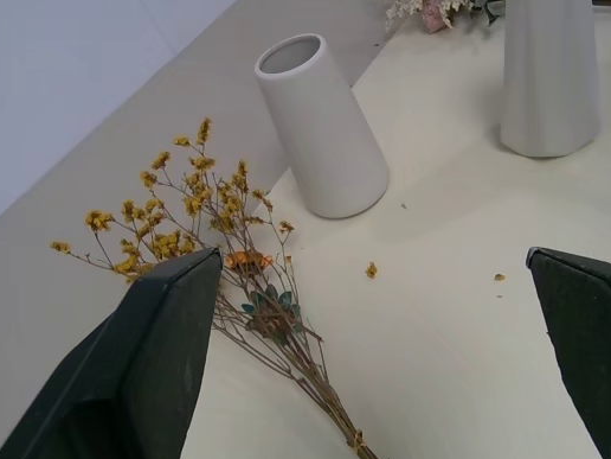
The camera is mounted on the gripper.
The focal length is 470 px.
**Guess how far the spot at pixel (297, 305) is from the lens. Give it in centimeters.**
I'd say 37.0 cm.

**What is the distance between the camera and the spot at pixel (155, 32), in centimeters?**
Roughly 74.1 cm.

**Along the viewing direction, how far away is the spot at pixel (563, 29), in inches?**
Maybe 11.4 in.

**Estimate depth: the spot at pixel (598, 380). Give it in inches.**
Roughly 3.0 in from the viewpoint.

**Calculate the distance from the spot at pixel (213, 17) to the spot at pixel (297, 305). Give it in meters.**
Around 0.644 m.

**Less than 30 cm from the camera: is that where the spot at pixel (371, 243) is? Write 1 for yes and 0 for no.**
0

